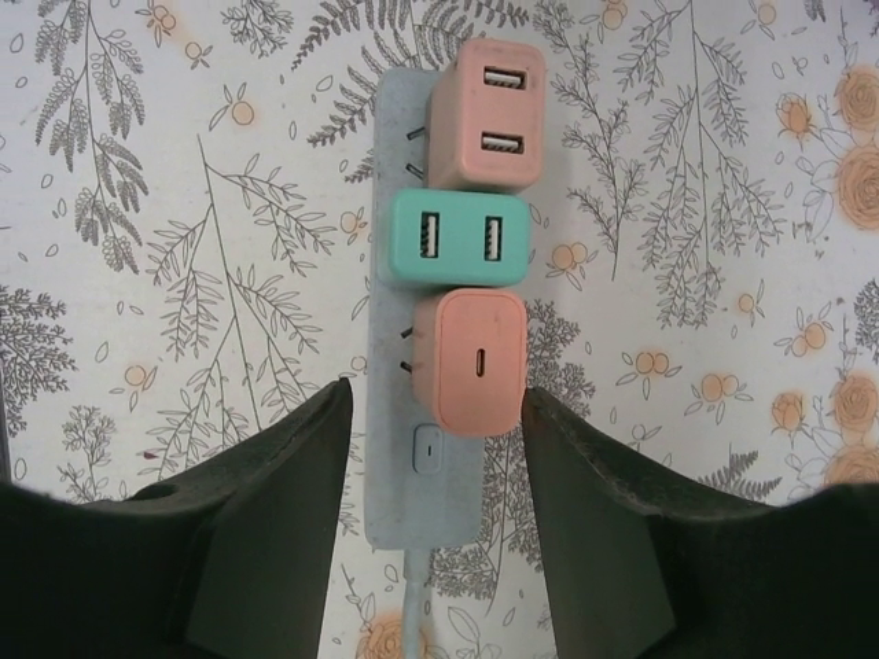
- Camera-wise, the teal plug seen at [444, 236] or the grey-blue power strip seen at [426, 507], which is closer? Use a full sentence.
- Comparing how far the teal plug seen at [444, 236] and the grey-blue power strip seen at [426, 507] are from the camera, the nearer is the teal plug.
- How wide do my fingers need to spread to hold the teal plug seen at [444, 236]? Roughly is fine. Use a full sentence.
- The teal plug seen at [444, 236] has a width of 26 millimeters.
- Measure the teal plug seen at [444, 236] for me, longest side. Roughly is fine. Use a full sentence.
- The real-world length of the teal plug seen at [444, 236] comes to approximately 41 millimeters.
